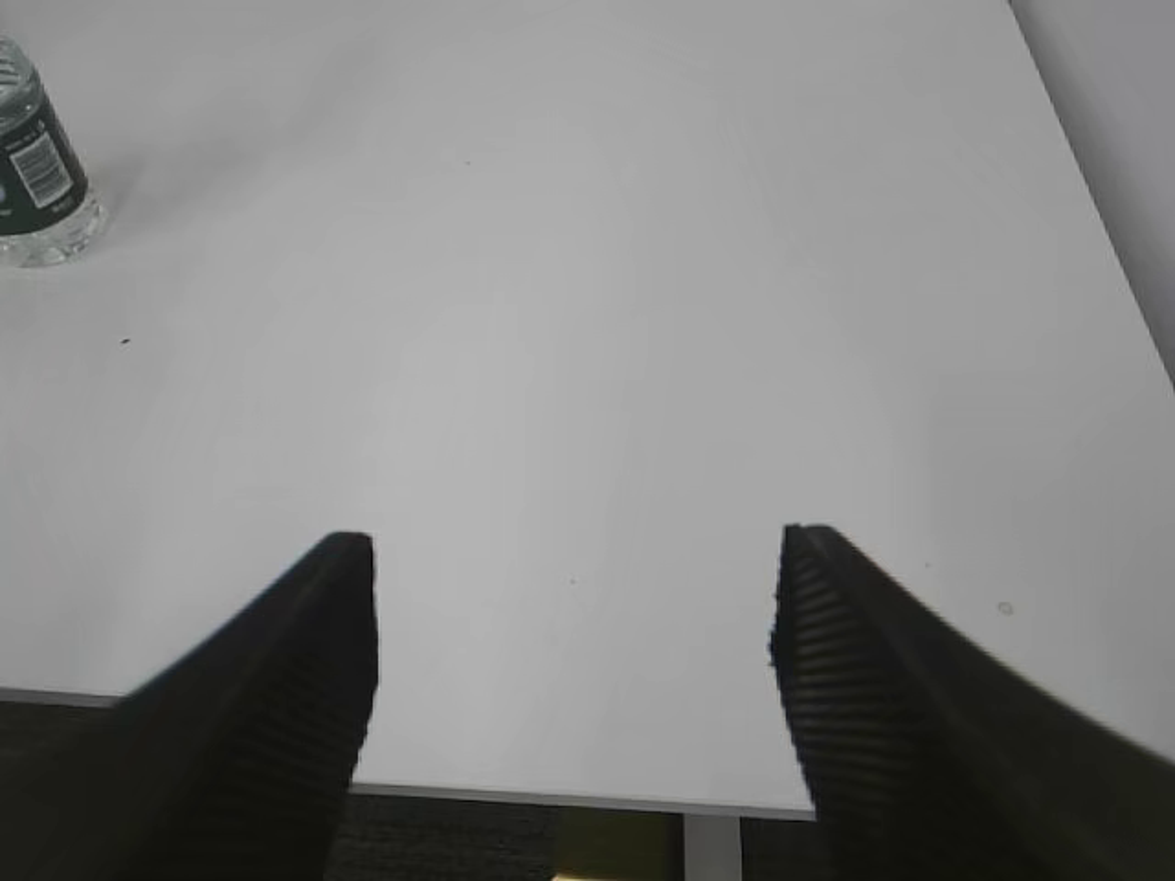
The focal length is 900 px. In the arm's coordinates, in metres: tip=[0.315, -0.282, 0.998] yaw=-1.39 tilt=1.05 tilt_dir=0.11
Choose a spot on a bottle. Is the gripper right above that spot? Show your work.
Bottle: at (50, 210)
Going straight down, the gripper lands at: (498, 876)
Gap right in the image ≈ -0.222 m
Gap up in the image ≈ 0.281 m
Image right, in the arm's axes = (cos(yaw), sin(yaw)) = (cos(-1.39), sin(-1.39)) = (0.180, -0.984)
Image up, in the arm's axes = (-sin(yaw), cos(yaw)) = (0.984, 0.180)
Move = gap right * image right + gap up * image up = -0.222 * (0.180, -0.984) + 0.281 * (0.984, 0.180) = (0.237, 0.269) m
Target = tip + move = (0.315, -0.282) + (0.237, 0.269) = (0.552, -0.013) m
Length of the move = sqrt(0.237^2 + 0.269^2) = 0.359 m
Lined up (within 0.02 m)? 0.359 >= 0.02, so no
